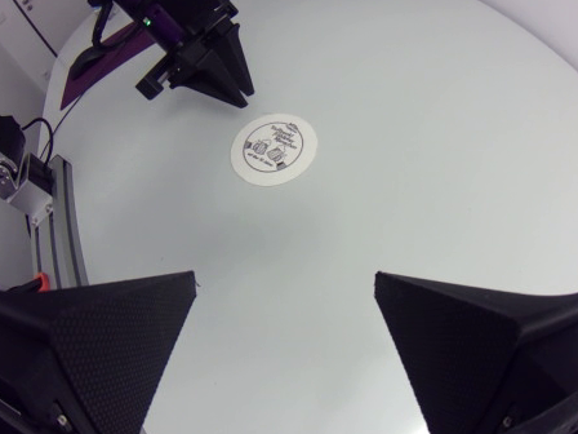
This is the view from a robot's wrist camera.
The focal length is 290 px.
Tell me the distance from the viewpoint to the point at (292, 41).
A: 0.241 meters B: 0.413 meters
Answer:
B
In this picture, how far from the camera is the point at (271, 358)?
A: 0.534 meters B: 0.245 meters
Answer:
B
Is the point at (428, 43) less than 0.56 meters away from where the picture was taken?
A: Yes B: No
Answer:
A
Check if the point at (288, 128) is closer to camera than the point at (250, 18).
A: No B: Yes
Answer:
B
Distance of the point at (134, 262) from the lens?
A: 0.308 meters B: 0.212 meters
Answer:
A
what depth is the point at (338, 163) at
A: 0.032 meters B: 0.309 meters C: 0.069 meters D: 0.146 meters
Answer:
B
How much distance lies between the point at (288, 128) and the point at (428, 43), point to point?
A: 0.477 meters B: 0.163 meters C: 0.279 meters
Answer:
C
